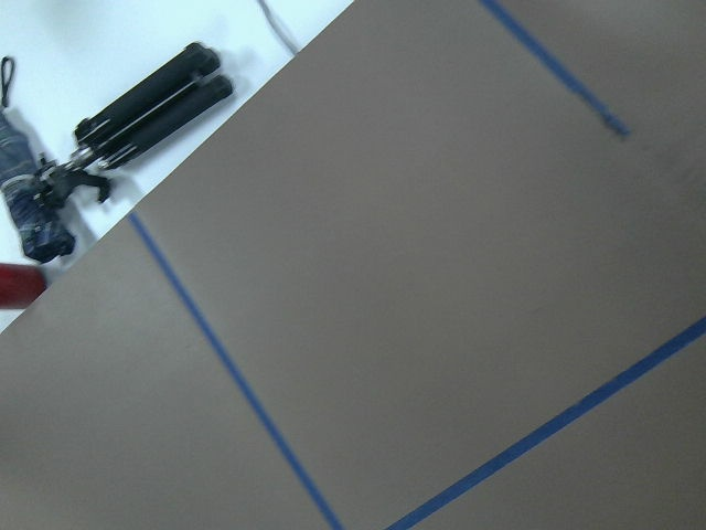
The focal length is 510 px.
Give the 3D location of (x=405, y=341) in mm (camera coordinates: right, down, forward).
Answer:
(45, 64, 448)

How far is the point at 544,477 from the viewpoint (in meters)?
0.410

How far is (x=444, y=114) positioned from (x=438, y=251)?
0.394ft

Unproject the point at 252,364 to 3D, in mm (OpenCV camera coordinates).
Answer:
(-97, 92, 490)

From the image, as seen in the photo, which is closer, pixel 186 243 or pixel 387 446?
pixel 387 446

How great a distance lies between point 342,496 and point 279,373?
0.401 ft

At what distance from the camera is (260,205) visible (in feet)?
1.628

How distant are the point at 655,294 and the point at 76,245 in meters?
0.666

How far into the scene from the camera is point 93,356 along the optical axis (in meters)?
0.544

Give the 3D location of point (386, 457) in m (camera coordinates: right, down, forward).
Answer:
(0.029, 0.165, 0.447)

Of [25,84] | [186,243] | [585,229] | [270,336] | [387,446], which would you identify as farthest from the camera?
[25,84]

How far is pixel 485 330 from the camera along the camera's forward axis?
0.429m

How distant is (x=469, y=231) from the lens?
437mm

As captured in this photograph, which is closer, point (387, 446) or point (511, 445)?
point (511, 445)

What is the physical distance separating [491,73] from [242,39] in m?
0.334

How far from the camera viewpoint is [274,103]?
0.497m

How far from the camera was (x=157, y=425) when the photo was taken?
51.7 cm

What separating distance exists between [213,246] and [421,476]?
0.947 ft

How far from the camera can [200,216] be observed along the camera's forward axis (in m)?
0.515

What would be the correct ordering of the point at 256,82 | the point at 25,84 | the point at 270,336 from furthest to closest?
the point at 25,84, the point at 256,82, the point at 270,336

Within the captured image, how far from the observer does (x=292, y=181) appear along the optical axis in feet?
1.600

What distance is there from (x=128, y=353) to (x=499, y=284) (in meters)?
0.376

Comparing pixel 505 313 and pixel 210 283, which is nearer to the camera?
pixel 505 313
